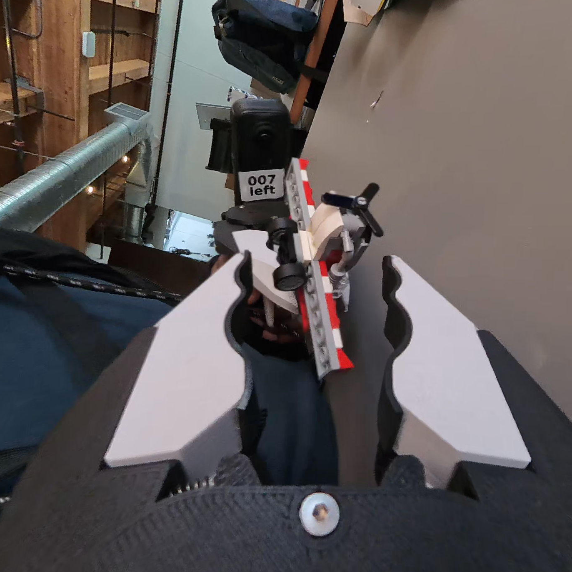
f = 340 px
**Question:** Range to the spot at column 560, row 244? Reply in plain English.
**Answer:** Maybe 10.9 centimetres.

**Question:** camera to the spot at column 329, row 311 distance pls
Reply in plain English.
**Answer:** The camera is 13.5 centimetres from the spot at column 329, row 311.

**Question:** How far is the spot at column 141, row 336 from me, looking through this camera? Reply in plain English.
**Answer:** It's roughly 9.2 centimetres from the lens.

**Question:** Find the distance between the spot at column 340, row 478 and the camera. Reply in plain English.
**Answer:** I'd estimate 22.0 centimetres.

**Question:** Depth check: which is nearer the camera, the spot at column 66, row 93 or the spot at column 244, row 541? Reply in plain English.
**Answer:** The spot at column 244, row 541, I think.

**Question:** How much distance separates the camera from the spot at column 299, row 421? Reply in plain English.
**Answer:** That's 24.9 centimetres.

